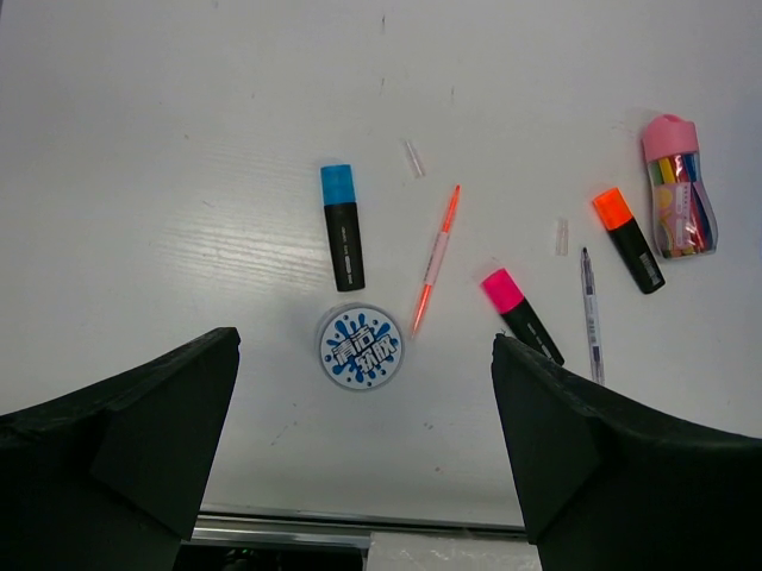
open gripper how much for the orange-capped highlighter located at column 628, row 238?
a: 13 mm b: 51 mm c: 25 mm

c

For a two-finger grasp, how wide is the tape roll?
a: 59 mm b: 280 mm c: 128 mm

a

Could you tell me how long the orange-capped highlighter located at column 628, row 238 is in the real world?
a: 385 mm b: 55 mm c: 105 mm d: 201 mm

c

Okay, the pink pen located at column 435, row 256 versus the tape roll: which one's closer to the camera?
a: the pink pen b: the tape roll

b

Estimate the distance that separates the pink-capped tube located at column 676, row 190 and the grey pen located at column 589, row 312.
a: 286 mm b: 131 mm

b

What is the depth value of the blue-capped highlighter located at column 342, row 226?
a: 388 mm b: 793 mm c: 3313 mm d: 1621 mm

a

